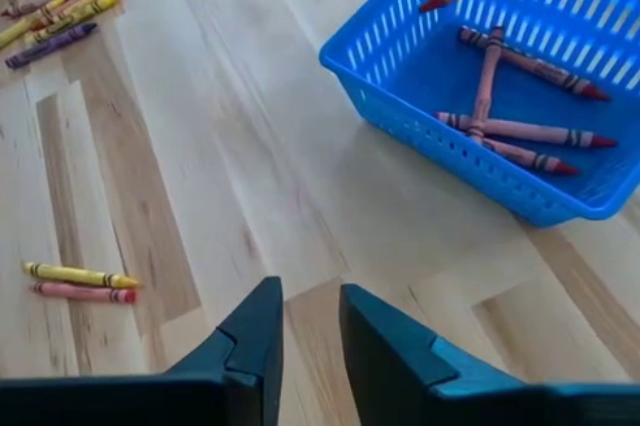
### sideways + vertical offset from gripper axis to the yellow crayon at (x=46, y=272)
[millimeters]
169 millimeters left, then 73 millimeters down

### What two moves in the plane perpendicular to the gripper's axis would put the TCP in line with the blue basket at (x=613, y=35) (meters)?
0.156 meters right, then 0.072 meters up

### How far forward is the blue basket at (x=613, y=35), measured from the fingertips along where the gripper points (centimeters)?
Approx. 13.4 centimeters

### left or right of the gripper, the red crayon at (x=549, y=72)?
Right

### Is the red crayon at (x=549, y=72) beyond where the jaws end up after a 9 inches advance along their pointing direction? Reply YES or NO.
NO

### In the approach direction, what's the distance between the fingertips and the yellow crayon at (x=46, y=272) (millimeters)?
Approx. 158 millimeters

